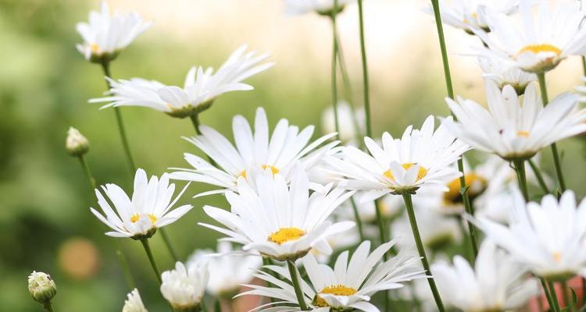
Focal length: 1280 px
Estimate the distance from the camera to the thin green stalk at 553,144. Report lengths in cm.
39.9

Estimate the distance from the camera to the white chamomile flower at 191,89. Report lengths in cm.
42.9

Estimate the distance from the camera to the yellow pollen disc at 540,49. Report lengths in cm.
38.1

